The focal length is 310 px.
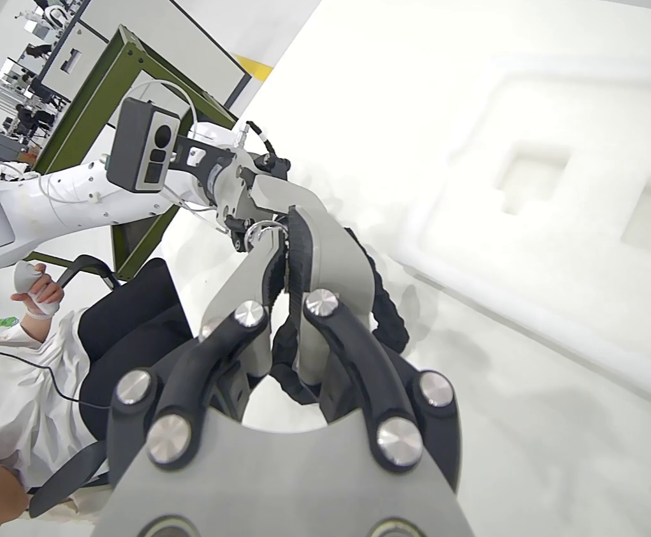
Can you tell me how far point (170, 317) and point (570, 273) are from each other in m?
0.63

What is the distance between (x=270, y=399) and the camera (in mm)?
364

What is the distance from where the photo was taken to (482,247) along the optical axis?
0.779 feet

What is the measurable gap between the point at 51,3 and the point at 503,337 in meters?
6.51

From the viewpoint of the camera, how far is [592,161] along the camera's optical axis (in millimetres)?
212

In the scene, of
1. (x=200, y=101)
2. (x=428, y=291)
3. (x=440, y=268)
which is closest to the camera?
(x=440, y=268)

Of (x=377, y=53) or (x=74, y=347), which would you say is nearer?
(x=377, y=53)

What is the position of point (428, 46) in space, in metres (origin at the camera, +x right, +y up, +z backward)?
(0.124, 0.265, -0.339)

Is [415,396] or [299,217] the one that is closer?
[415,396]

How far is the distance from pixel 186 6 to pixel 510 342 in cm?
436.8

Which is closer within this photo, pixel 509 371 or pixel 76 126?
pixel 509 371

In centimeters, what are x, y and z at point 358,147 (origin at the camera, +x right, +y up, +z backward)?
(3.8, 15.1, -36.9)

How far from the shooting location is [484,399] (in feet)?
0.82

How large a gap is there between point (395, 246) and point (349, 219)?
0.322 feet

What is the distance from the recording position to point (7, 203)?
0.30 meters

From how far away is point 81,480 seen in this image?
494 millimetres

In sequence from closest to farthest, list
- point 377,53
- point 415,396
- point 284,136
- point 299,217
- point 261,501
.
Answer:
point 261,501
point 415,396
point 299,217
point 377,53
point 284,136

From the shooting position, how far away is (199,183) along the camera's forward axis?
0.30 metres

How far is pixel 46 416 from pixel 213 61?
1794 mm

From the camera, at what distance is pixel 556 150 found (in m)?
0.23

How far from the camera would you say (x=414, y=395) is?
74 mm

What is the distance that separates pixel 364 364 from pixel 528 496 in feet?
0.79

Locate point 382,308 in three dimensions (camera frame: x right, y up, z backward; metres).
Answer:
(0.046, -0.034, -0.274)
